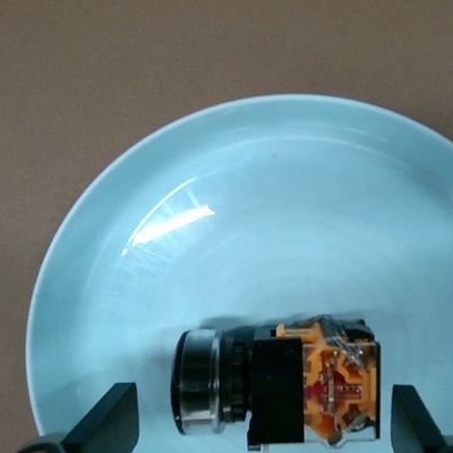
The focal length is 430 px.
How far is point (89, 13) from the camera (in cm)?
15.3
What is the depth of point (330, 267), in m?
0.156
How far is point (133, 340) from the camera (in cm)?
15.9
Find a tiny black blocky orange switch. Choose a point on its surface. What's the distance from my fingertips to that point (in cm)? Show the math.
Where the fingertips would meet: pixel (264, 408), depth: about 16.4 cm
Tiny black blocky orange switch: pixel (282, 389), depth: about 13.8 cm
Ahead = object depth - fingertip depth = 13.8 - 16.4 = -2.6 cm
Right of the fingertips: about 0.7 cm
Down from the fingertips: about -1.6 cm
Total distance = sqrt(ahead^2 + right^2 + down^2) = sqrt((-2.6)^2 + 0.7^2 + (-1.6)^2) = 3.1 cm
